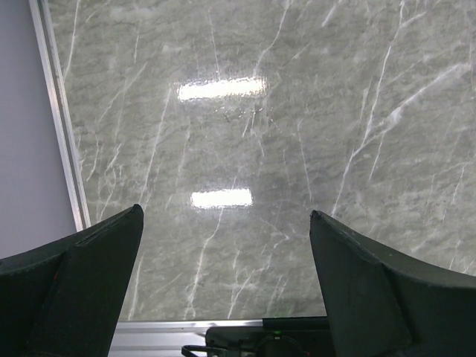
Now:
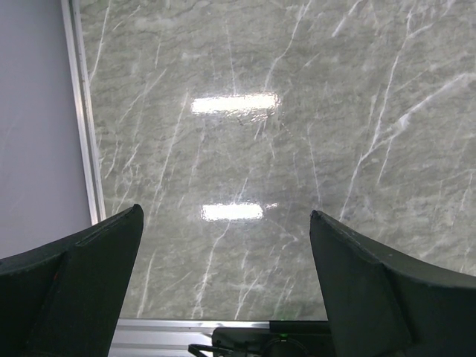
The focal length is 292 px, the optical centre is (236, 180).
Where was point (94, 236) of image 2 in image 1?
on the gripper
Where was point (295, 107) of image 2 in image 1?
[284, 102]
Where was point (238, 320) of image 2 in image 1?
[231, 319]
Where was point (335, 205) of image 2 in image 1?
[326, 202]
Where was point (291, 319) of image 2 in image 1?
[284, 316]
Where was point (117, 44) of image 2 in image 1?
[92, 36]
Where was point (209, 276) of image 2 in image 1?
[200, 277]
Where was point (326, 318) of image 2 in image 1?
[319, 315]
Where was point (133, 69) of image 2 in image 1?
[111, 64]
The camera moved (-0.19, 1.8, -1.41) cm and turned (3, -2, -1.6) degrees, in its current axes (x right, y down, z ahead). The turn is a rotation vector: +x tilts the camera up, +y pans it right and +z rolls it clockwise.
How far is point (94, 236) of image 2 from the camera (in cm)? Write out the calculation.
Same point in image 1: it moves with the camera, so can't triangulate
Depth by eye ≈ 10.2 cm
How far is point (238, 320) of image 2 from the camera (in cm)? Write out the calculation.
Same point in image 1: (231, 319)
Lens distortion: small
With the camera's turn undone = (231, 319) rotated by (-3, 2, 1.6) degrees = (237, 338)
Shift in y = 338 − 320 = 18 px
Pixels from centre = 338 − 180 = 158 px
Depth = (focal length × move down − pixels from centre × move ahead) / shift = (292 × 1.8 − 158 × (-1.41)) / 18 = (525.6 − (-222.78)) / 18 = 748.38 / 18 = 41.6 cm
